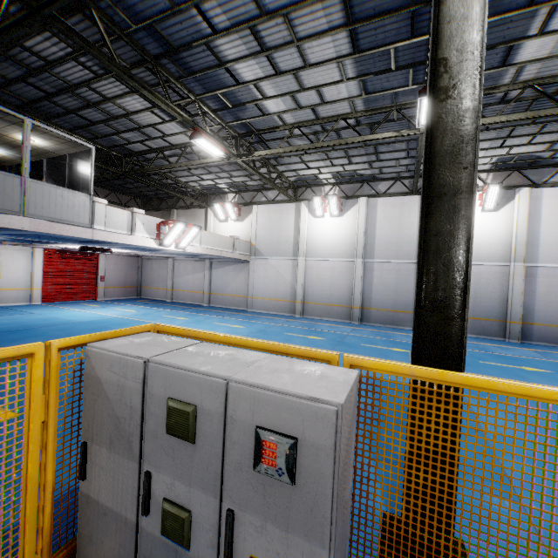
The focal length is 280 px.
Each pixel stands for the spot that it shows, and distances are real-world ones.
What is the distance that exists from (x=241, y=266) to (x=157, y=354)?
1969 cm

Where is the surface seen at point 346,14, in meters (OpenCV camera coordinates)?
(1.61, -6.29, 6.63)

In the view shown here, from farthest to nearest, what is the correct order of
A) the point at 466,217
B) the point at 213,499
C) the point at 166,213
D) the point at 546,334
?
the point at 166,213 → the point at 546,334 → the point at 466,217 → the point at 213,499

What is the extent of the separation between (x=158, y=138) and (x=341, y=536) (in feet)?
51.5

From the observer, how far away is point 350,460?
6.05 ft

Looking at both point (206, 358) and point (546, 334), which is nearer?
point (206, 358)

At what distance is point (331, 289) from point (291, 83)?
479 inches

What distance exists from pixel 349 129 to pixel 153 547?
13.5 metres

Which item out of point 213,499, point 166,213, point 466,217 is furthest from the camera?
point 166,213

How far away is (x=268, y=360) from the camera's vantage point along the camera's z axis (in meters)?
2.09

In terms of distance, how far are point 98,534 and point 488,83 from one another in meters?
13.1

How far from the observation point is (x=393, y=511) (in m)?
3.46

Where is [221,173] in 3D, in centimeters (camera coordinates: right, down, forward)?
(-370, -681, 1809)

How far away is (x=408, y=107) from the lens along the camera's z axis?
989cm

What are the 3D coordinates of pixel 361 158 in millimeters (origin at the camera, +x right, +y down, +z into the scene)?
(4319, -6330, 14625)

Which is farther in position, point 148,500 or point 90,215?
point 90,215

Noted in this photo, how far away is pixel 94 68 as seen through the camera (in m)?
9.02

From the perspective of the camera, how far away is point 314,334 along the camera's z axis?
45.3ft

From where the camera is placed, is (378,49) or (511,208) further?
(511,208)

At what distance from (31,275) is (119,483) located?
2244cm

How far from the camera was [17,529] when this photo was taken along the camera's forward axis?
2.96 meters

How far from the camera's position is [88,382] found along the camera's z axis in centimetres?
222

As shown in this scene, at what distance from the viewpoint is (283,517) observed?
5.04 feet
